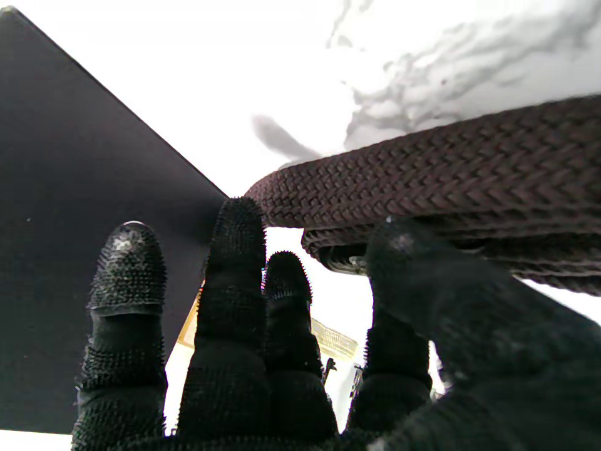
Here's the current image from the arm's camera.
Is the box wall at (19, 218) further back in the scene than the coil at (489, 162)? Yep
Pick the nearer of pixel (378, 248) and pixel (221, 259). Pixel (378, 248)
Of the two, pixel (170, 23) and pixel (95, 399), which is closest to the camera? Pixel (95, 399)
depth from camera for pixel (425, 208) 98 millimeters
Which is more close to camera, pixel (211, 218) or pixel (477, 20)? Pixel (477, 20)
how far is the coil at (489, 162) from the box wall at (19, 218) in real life 159 millimeters
